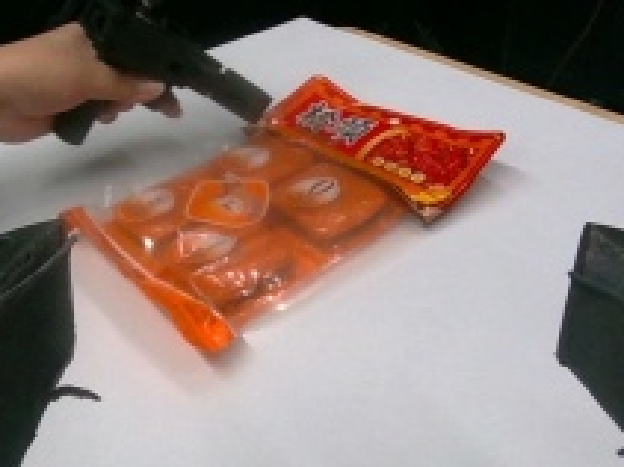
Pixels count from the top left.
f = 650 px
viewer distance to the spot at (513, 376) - 31 cm
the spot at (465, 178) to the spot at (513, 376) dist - 14 cm
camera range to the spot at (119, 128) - 55 cm
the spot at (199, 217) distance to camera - 39 cm
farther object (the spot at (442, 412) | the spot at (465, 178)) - The spot at (465, 178)
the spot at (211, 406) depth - 30 cm
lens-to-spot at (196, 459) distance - 28 cm
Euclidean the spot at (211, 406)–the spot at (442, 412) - 11 cm
